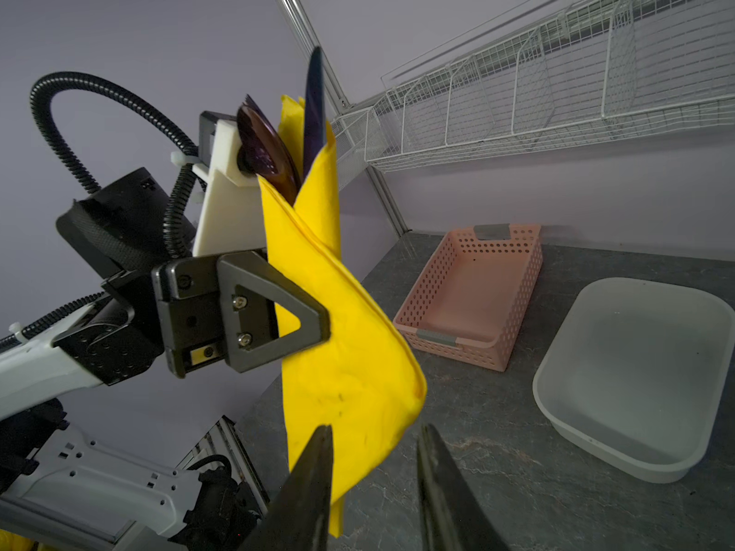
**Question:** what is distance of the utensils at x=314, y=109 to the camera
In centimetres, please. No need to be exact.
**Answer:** 14

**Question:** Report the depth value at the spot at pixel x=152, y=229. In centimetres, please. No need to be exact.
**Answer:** 22

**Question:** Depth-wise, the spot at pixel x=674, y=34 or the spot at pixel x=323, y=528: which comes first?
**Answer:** spot at pixel x=323, y=528

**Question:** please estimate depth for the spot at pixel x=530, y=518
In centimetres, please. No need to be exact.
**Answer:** 38

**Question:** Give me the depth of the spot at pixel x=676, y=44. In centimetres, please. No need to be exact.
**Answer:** 38

